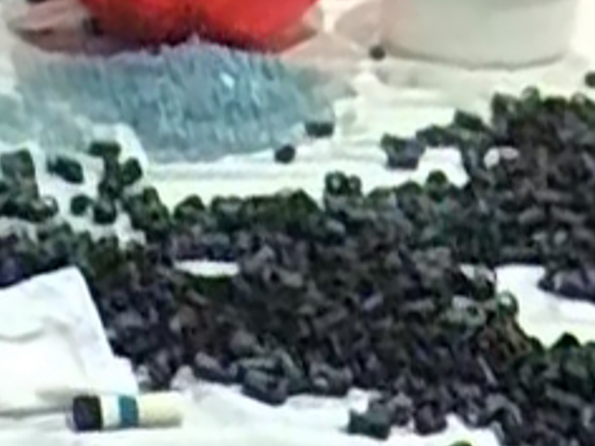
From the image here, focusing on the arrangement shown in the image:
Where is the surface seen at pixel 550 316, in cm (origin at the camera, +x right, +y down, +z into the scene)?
(12.8, 4.8, 83.4)

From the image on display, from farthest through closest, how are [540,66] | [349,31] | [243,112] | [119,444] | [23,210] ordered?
[349,31] → [540,66] → [243,112] → [23,210] → [119,444]

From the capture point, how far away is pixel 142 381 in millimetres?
746

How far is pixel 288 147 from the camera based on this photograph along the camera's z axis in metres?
1.039

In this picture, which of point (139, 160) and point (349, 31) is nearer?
point (139, 160)

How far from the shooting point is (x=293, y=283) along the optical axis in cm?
80.4

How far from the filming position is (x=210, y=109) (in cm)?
106.1

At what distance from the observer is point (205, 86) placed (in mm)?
1094

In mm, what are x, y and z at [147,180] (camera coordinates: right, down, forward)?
(-92, -26, 980)

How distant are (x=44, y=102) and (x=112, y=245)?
0.281m

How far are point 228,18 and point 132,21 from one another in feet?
0.425

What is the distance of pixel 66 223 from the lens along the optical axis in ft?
3.058

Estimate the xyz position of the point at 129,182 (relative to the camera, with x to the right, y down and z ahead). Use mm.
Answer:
(-102, -25, 964)

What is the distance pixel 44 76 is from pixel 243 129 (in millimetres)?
220

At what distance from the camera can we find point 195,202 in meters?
0.949

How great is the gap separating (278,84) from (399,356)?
36.1 centimetres

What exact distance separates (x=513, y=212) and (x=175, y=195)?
19.9cm

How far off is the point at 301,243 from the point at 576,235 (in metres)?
0.157

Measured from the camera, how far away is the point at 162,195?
957 mm

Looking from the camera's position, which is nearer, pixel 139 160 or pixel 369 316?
pixel 369 316

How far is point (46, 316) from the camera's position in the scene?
0.759 m

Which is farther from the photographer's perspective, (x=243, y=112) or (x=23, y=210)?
(x=243, y=112)

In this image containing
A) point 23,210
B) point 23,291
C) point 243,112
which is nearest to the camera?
point 23,291
